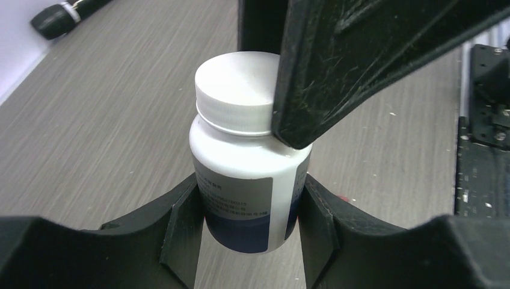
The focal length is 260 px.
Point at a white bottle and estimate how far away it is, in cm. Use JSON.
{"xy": [249, 174], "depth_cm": 9.3}
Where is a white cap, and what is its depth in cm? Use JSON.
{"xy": [237, 90], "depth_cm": 8.5}
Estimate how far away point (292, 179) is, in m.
0.102
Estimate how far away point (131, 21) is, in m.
0.502
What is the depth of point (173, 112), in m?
0.415
